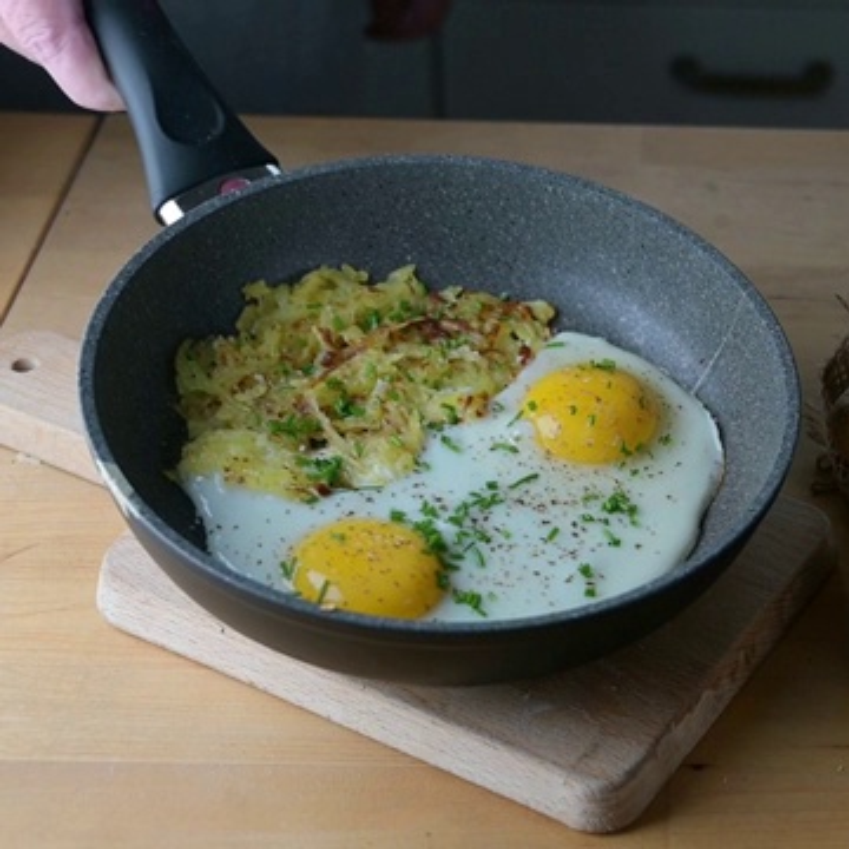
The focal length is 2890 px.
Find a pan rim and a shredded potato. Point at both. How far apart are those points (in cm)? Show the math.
Pan rim: pixel (425, 628), depth ≈ 95.5 cm
Shredded potato: pixel (345, 380), depth ≈ 113.3 cm
Difference in the image plane ≈ 9.9 cm
Depth difference = 113.3 − 95.5 = 17.8 cm
Distance = √(difference in the image plane² + depth difference²) = √(9.9² + 17.8²) = 20.4 cm
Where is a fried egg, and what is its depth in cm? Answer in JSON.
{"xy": [498, 503], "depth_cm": 108.0}
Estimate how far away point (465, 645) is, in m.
0.966
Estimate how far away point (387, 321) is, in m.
1.171
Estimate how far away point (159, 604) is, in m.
1.067
